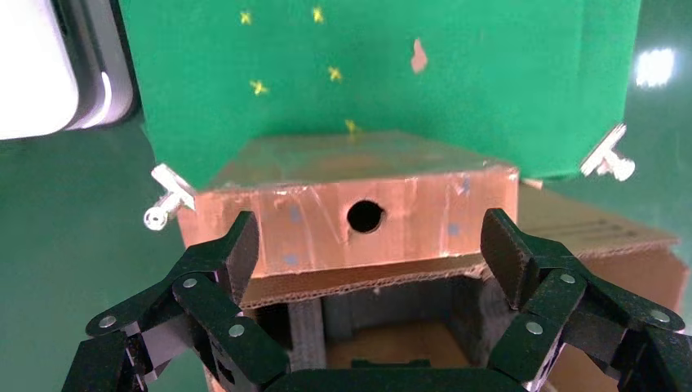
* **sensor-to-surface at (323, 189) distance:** 189 mm.
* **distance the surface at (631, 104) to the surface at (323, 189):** 467 mm.
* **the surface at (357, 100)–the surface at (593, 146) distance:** 316 mm.
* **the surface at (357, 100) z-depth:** 415 mm.
